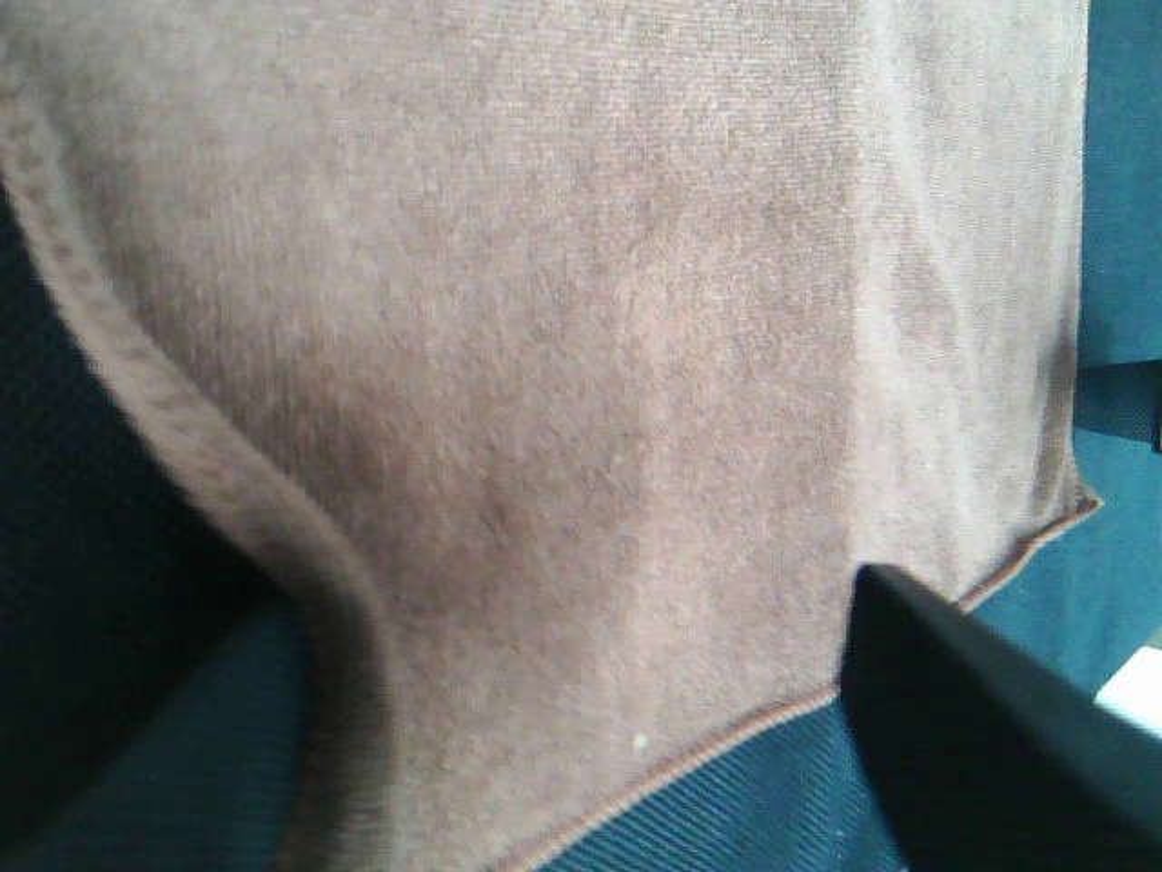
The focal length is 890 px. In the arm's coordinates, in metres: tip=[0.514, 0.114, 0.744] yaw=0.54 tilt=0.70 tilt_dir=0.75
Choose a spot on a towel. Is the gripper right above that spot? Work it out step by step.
Towel: pixel (547, 364)
Where the gripper would land: (509, 592)
Offset right in the picture: about 0.008 m
Offset up in the picture: about 0.033 m
Picture right, in the arm's axes = (cos(yaw), sin(yaw)) = (cos(0.54), sin(0.54)) = (0.858, 0.514)
Picture up, in the arm's axes = (-sin(yaw), cos(yaw)) = (-0.514, 0.858)
Move = offset right * picture right + offset up * picture up = 0.008 * (0.858, 0.514) + 0.033 * (-0.514, 0.858) = (-0.010, 0.032) m
Goal = tip + move = (0.514, 0.114) + (-0.010, 0.032) = (0.504, 0.146) m
Length of the move = sqrt((-0.010)^2 + 0.032^2) = 0.034 m
Lined up (within 0.02 m)? 0.034 >= 0.02, so no
